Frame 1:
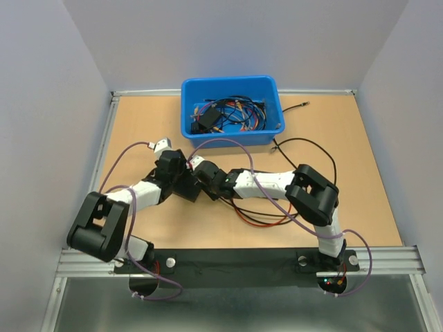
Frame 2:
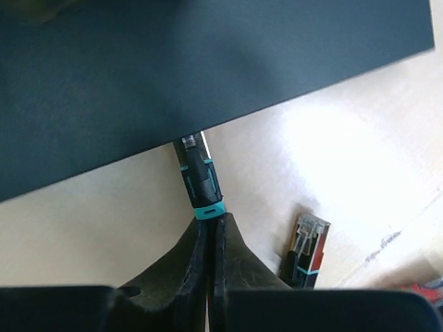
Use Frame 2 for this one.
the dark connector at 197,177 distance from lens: 129mm
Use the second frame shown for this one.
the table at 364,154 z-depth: 152mm
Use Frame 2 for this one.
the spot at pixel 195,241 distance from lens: 109mm
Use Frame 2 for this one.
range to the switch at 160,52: 110mm
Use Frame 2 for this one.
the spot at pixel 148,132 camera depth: 115mm
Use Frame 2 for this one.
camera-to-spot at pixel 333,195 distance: 155mm
